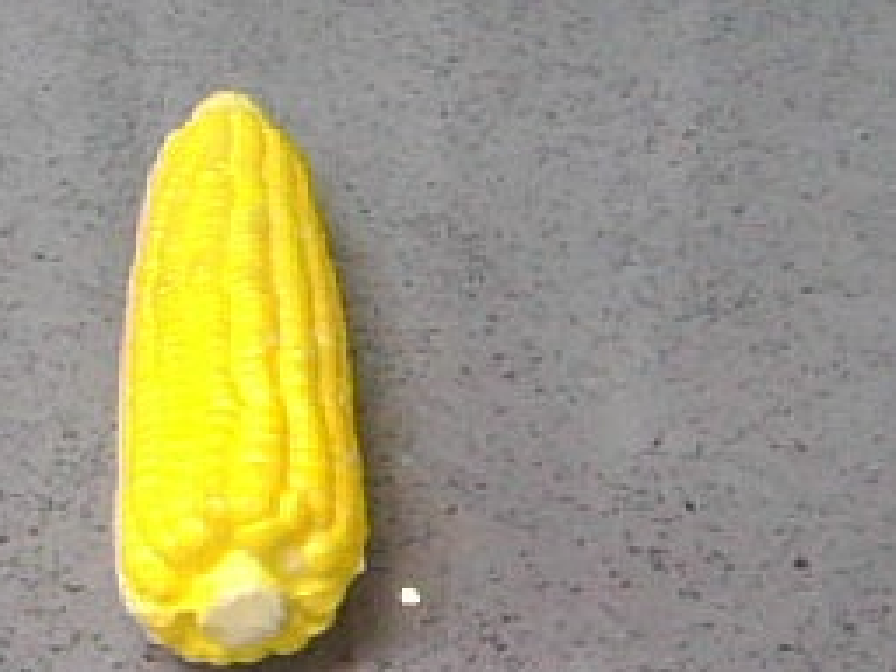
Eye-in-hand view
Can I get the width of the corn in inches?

Approximately 1.8 in

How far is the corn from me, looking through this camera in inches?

Approximately 12.6 in

